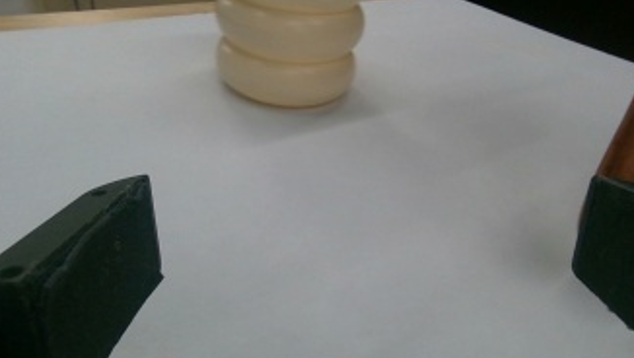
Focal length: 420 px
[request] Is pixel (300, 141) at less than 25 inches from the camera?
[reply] yes
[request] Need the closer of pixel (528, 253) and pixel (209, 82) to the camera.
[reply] pixel (528, 253)
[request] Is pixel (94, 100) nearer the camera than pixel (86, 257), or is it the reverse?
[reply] pixel (86, 257)
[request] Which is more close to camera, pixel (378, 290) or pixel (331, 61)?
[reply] pixel (378, 290)
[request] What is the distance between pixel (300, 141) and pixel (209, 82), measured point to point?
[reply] about 3.9 inches
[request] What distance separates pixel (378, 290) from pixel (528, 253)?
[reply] about 3.4 inches
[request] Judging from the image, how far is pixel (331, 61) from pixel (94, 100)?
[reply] about 6.3 inches
